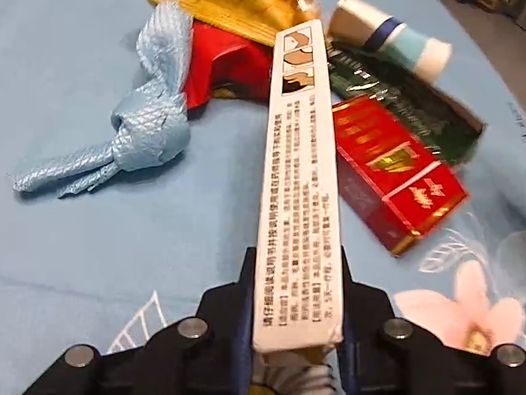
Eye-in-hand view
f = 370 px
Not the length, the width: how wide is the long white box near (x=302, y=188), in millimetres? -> ~22mm
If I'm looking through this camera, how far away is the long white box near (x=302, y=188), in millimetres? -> ~108mm
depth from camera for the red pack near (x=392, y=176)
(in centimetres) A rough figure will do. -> ~19cm
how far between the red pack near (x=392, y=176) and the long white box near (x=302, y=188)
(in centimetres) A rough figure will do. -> ~10cm
